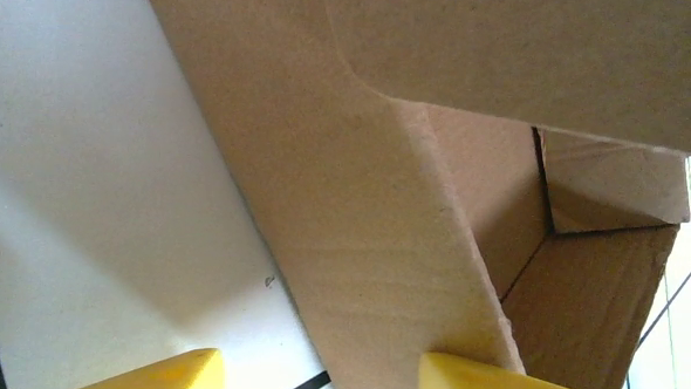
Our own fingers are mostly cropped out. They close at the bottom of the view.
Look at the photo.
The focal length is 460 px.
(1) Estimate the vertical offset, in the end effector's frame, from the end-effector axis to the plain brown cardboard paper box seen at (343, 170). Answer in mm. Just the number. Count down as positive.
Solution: -41
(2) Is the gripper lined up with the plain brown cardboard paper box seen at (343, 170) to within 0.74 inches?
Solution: no
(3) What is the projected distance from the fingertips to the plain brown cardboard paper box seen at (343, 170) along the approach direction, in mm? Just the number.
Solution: 7
